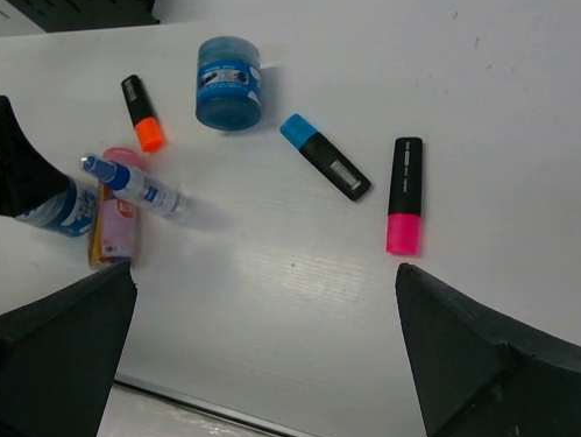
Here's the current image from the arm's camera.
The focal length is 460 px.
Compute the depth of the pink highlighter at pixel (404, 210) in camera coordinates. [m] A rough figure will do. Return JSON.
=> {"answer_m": 0.39}
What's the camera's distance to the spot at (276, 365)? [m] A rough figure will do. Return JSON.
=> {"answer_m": 0.40}
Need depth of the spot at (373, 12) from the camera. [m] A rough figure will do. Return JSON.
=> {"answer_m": 0.46}
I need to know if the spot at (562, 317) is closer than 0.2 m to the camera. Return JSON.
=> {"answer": false}
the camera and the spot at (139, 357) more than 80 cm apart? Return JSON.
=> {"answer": false}
